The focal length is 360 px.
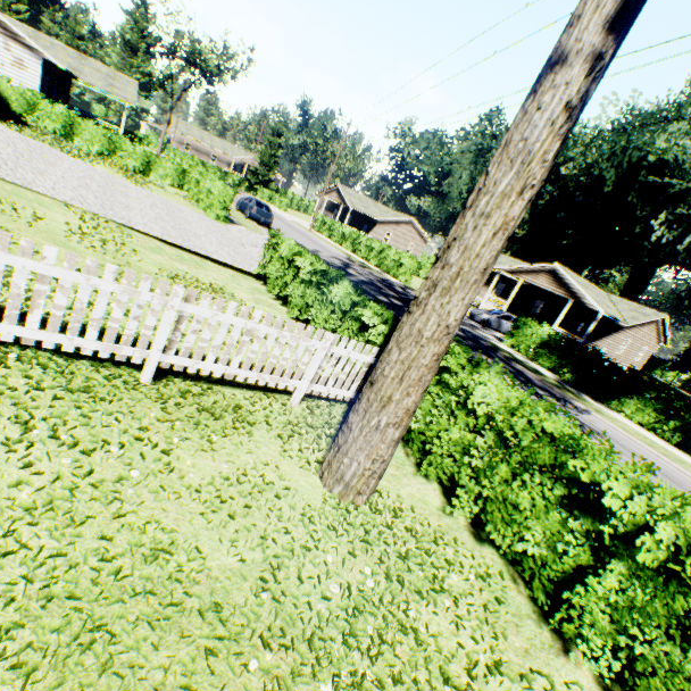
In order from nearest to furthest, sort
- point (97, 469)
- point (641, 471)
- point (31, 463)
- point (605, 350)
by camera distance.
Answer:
point (31, 463) < point (97, 469) < point (641, 471) < point (605, 350)

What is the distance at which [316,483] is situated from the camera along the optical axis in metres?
4.93

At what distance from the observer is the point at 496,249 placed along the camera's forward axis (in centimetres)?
393

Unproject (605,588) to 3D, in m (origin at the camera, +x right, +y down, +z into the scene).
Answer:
(2.80, 2.62, 3.95)

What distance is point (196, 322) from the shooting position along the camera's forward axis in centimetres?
499

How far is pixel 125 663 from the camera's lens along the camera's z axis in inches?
93.4

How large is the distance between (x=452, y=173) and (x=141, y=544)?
3512 inches

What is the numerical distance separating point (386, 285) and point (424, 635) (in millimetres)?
24285

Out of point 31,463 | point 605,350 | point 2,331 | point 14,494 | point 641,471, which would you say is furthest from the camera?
point 605,350

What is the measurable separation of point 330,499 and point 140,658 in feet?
8.63

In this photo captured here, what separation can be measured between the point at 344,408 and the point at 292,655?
4.51 metres

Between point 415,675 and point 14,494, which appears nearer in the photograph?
point 14,494

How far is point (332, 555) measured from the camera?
399 cm

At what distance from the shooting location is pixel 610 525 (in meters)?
4.04

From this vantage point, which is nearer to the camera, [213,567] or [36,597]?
[36,597]

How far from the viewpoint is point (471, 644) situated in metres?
3.77

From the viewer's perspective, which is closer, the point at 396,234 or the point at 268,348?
the point at 268,348

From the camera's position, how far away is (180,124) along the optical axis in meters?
68.5

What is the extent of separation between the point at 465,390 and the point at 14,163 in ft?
48.2

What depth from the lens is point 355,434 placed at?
463cm

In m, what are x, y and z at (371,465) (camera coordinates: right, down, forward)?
(0.33, 1.55, 4.69)

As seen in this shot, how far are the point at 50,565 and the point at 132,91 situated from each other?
149 feet

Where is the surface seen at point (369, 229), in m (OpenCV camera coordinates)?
(3.51, -16.95, 53.11)
